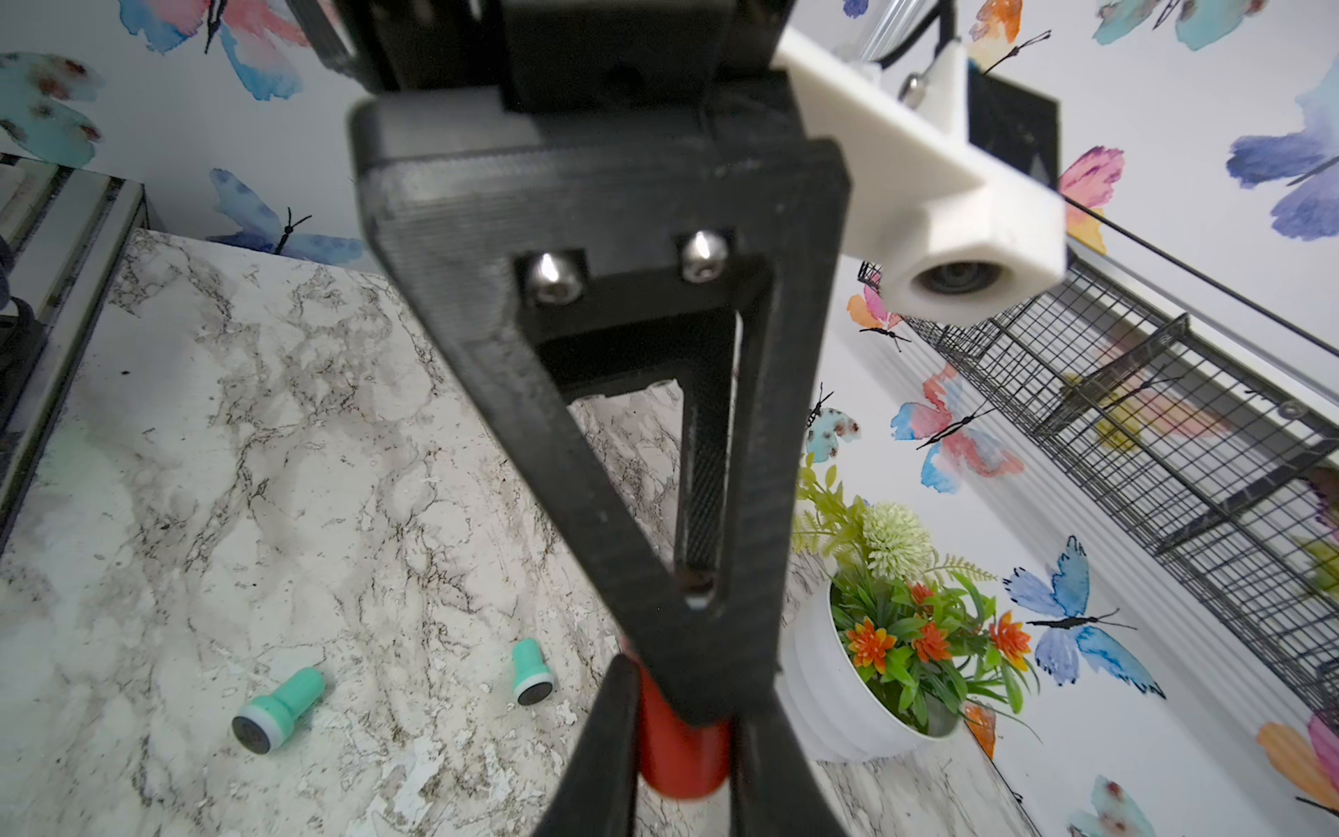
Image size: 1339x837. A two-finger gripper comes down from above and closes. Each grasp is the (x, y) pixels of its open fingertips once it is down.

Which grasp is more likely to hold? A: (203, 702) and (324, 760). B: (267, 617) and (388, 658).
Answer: A

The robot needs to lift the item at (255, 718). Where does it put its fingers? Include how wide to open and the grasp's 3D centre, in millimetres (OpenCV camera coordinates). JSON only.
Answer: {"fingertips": [[239, 690], [323, 728]], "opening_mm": 47, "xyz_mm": [-213, 149, 254]}

